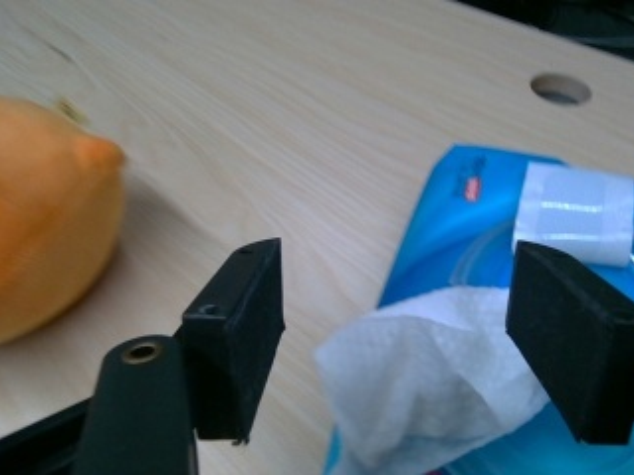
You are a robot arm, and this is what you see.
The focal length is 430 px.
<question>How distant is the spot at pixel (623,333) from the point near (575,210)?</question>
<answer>Somewhere around 10.0 centimetres.</answer>
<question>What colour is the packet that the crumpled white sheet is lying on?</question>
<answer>Blue</answer>
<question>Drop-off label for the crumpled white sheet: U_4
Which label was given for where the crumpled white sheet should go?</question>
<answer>U_4</answer>
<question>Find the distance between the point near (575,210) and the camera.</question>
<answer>Around 14.7 centimetres.</answer>
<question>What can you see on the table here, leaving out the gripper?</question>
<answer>A rounded orange object, a blue packet and a crumpled white sheet</answer>
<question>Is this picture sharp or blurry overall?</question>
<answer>Blurry</answer>
